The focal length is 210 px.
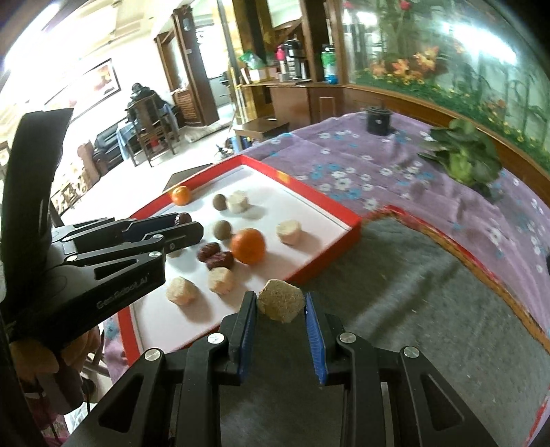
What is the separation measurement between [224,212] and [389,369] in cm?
27.0

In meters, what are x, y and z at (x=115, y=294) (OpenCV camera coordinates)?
(-0.078, 0.024, 0.077)

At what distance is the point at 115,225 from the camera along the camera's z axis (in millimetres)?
138

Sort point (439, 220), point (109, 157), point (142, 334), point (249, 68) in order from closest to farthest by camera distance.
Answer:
1. point (142, 334)
2. point (439, 220)
3. point (249, 68)
4. point (109, 157)

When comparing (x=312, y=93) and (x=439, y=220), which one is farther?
(x=312, y=93)

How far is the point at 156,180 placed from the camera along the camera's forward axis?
2.129 meters

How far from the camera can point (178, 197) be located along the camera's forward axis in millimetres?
310

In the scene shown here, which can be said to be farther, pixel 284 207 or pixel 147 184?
pixel 147 184

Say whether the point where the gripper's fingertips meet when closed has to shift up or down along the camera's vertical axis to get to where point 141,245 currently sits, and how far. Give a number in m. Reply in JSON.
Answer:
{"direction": "up", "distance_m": 0.036}

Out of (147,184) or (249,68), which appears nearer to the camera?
(249,68)

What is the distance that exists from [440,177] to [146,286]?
44.0 centimetres

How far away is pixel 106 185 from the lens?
100.35 inches

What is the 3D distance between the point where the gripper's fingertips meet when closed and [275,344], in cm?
5.9

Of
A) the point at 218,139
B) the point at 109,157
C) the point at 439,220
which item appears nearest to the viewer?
the point at 439,220

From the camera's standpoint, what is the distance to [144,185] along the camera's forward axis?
2.133 meters

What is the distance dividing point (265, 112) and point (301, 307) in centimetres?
232.5

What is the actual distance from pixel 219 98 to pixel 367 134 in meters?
4.255

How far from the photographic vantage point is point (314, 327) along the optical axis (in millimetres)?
88

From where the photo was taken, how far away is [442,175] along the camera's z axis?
0.291m

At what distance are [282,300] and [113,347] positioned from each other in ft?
0.694

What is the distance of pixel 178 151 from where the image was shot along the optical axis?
2.639 m

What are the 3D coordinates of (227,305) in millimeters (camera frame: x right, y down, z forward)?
(-47, 58, 192)

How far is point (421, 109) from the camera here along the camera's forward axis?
0.806 metres

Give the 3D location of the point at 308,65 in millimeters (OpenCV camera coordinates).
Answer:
(244, -1436, 1229)

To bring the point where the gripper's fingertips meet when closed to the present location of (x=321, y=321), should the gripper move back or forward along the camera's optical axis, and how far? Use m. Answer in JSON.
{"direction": "back", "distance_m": 0.041}

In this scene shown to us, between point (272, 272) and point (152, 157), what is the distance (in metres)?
3.523

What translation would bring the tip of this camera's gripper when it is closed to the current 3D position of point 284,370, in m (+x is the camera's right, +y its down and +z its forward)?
(0.004, 0.064, 0.020)
